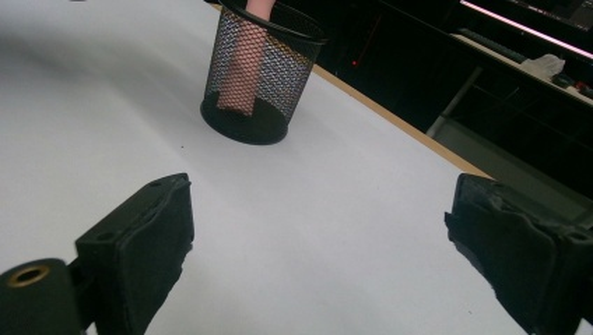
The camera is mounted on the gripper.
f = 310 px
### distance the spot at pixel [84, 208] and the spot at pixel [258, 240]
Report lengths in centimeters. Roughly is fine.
10

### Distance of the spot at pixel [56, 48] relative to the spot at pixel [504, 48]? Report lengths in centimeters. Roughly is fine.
152

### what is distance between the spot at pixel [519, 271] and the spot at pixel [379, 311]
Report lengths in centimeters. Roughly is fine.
12

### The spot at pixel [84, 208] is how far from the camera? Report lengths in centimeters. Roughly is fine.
16

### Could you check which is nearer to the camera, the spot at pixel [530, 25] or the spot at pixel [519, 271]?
spot at pixel [519, 271]

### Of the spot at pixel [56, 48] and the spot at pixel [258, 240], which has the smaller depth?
spot at pixel [258, 240]

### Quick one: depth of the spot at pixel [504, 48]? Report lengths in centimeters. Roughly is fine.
126

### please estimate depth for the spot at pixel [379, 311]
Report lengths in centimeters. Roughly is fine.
18

